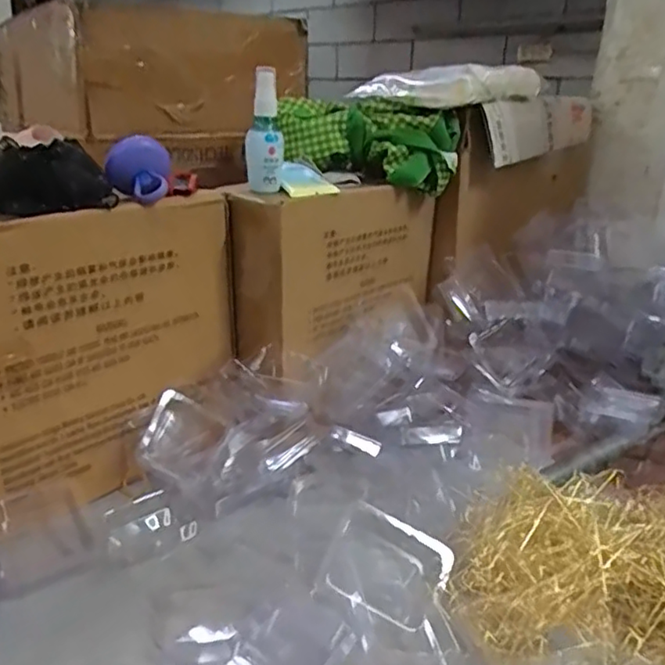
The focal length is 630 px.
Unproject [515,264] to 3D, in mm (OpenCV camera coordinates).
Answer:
(261, -97, 892)

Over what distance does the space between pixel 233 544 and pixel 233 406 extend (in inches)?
6.08

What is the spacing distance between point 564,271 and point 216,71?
1.730 feet

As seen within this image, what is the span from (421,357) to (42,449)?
397 mm

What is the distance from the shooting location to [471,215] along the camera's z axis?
2.744 feet

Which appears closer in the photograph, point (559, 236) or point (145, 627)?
point (145, 627)

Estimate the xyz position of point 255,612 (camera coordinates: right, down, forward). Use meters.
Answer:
(-0.057, 0.207, 0.463)

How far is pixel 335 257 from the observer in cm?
68.8

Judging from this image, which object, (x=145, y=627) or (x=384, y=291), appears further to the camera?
(x=384, y=291)

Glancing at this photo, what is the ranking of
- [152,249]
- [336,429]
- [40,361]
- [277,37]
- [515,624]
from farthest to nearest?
1. [277,37]
2. [336,429]
3. [152,249]
4. [40,361]
5. [515,624]

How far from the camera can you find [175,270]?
2.023ft

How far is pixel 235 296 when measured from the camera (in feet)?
2.162

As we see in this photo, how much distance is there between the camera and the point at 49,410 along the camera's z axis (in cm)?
55.4

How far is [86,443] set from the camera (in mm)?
591

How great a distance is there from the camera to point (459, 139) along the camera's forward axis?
0.760m

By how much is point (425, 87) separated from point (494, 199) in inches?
8.62

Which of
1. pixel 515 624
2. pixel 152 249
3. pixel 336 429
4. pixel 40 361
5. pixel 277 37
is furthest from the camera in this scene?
pixel 277 37

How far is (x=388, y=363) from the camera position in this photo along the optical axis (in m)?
0.684

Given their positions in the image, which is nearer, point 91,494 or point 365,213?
point 91,494

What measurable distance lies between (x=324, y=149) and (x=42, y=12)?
39.2cm

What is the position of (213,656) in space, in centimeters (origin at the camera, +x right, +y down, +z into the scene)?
(-8.2, 22.3, 43.2)

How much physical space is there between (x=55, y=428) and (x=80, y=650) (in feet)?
0.635

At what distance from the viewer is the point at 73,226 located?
1.718ft
